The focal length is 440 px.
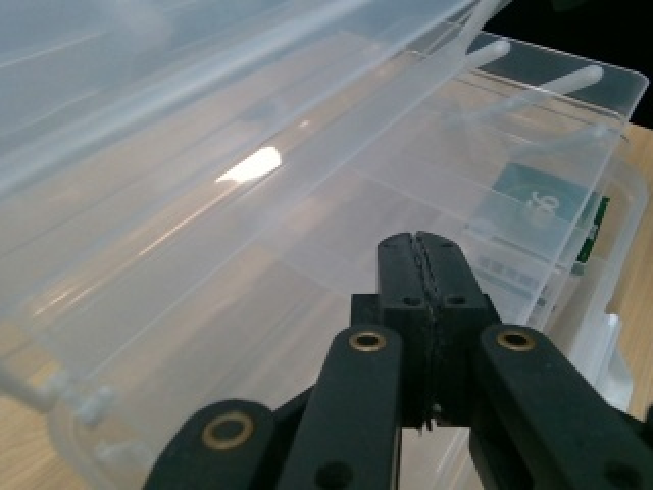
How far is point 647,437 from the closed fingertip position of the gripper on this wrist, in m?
0.065

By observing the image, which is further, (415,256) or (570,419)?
(415,256)

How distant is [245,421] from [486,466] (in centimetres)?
4.0

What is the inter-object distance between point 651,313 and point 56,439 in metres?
0.414

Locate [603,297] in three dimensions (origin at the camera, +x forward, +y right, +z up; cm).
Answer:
(21.1, 14.0, -2.6)

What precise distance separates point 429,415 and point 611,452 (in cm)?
3.7

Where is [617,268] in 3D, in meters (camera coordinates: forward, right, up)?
(0.225, 0.157, -0.013)

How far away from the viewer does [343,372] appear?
0.066m

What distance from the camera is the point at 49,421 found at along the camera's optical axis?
287 millimetres

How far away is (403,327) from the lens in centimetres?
8.0

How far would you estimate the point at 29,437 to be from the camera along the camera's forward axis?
11.36 inches

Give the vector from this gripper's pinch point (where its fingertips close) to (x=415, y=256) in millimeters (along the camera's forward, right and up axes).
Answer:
(-3, 2, 4)

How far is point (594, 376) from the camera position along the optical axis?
0.184 metres

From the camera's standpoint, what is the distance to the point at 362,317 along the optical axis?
0.305ft

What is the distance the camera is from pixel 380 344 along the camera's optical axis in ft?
0.239

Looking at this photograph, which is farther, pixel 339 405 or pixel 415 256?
pixel 415 256

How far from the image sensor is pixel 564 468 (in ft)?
0.152

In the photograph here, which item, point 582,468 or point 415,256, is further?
point 415,256

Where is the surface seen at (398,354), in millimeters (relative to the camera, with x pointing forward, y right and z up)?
(70, 12, -17)

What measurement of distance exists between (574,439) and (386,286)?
0.147 feet

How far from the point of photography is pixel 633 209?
0.843ft

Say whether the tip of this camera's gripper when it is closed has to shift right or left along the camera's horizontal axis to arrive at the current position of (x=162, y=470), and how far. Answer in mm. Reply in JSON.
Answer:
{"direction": "left", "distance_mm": 39}

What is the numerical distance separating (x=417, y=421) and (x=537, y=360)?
27mm
